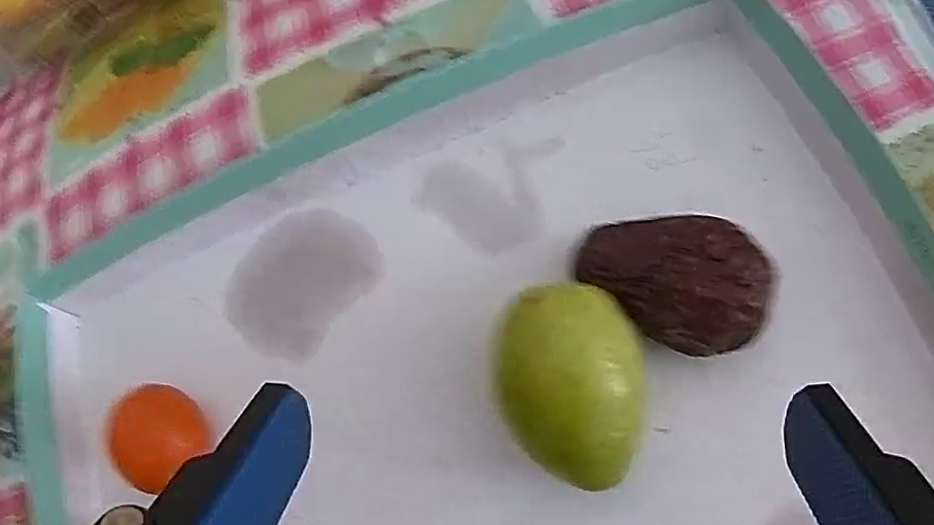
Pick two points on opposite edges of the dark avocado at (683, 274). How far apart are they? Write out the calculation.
Real size: about 4.8 cm
Opposite edges: (619, 221), (758, 336)
Size in the image = sqrt((758 - 619)^2 + (336 - 221)^2) = 180 px
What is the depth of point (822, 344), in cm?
16.7
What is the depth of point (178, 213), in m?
0.190
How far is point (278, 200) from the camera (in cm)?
20.4
